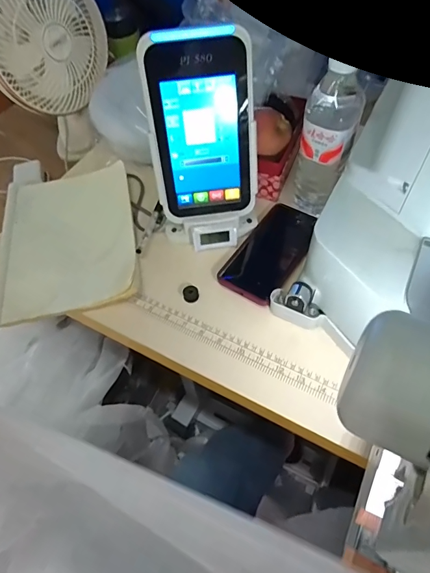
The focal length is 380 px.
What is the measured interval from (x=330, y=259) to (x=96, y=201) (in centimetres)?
37.4

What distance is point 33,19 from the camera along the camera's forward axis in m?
0.575

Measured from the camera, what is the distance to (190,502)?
1.388 ft

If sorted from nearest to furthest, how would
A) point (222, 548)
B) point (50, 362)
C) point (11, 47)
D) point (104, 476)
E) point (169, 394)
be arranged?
point (222, 548) < point (104, 476) < point (11, 47) < point (50, 362) < point (169, 394)

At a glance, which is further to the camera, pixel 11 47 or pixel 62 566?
pixel 11 47

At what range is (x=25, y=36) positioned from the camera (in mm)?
591

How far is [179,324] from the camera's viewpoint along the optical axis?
487mm

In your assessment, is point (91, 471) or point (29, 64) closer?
point (91, 471)

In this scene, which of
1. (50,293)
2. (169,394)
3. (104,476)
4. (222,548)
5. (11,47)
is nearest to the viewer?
(222,548)

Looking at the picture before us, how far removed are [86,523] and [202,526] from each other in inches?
5.21

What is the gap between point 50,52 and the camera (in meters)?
0.601

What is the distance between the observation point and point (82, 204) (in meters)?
0.591

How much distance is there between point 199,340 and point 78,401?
38.9 cm

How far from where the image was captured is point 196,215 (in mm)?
537

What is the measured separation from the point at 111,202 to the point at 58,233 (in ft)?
0.298

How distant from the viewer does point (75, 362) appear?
0.730m

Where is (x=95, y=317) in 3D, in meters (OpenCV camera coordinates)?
(-0.154, 0.040, 0.495)

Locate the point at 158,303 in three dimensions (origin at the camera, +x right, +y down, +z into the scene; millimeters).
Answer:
(-74, 22, 499)

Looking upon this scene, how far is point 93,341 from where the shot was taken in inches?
29.31

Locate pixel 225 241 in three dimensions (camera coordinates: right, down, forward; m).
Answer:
(0.014, -0.063, 0.539)

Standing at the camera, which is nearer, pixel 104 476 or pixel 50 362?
pixel 104 476

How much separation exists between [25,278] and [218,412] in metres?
0.728

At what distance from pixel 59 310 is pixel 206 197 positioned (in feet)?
0.798
